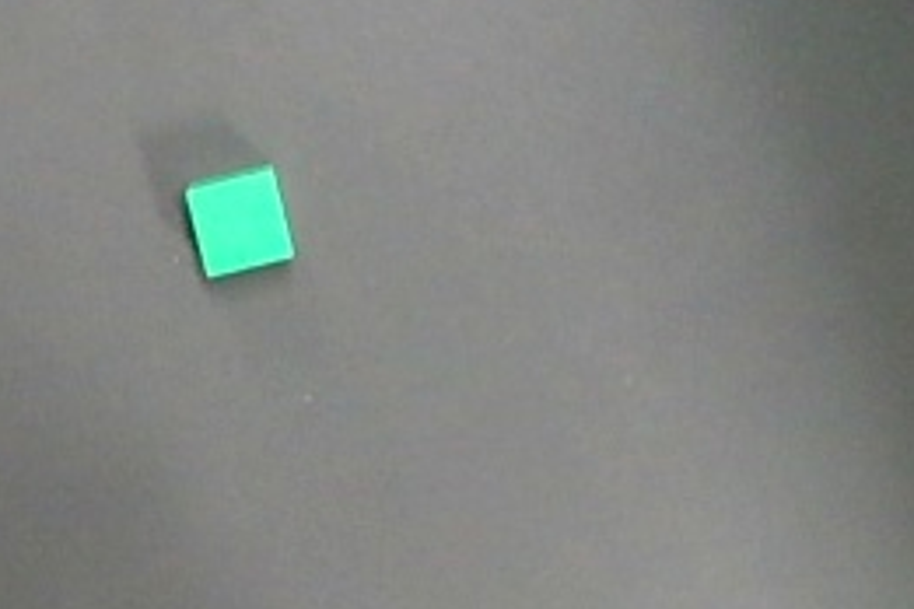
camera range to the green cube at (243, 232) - 52.7 cm.
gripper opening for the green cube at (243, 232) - 3.7 cm.
